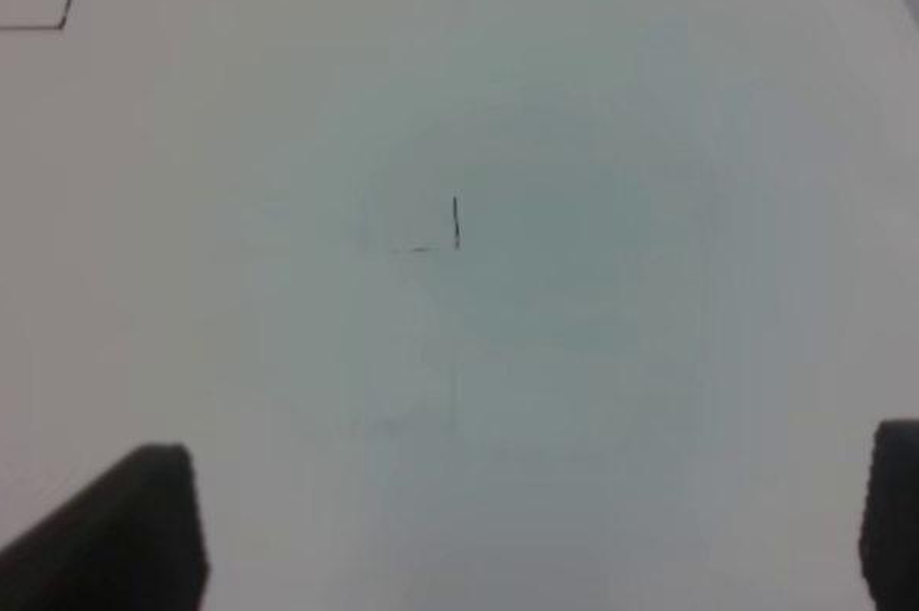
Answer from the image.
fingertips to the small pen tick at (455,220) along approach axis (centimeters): 32.0
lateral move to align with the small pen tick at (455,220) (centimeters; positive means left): 1.0
